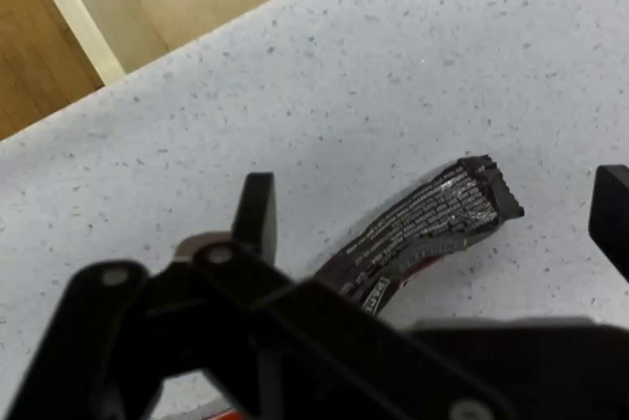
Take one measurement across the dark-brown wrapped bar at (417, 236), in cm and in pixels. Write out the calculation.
Real size ≈ 3.0 cm
Opposite edges: (395, 203), (435, 262)
Apparent size = √((435 − 395)² + (262 − 203)²) = 71 px
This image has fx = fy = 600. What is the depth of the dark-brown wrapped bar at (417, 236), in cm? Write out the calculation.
Distance = focal length × real size ÷ apparent size = 600 × 3.0 ÷ 71 = 25.4 cm
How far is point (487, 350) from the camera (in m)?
0.09
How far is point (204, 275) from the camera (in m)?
0.11
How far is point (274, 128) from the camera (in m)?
0.25
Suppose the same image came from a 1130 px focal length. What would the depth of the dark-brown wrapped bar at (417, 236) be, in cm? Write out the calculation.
Distance = focal length × real size ÷ apparent size = 1130 × 3.0 ÷ 71 = 47.7 cm
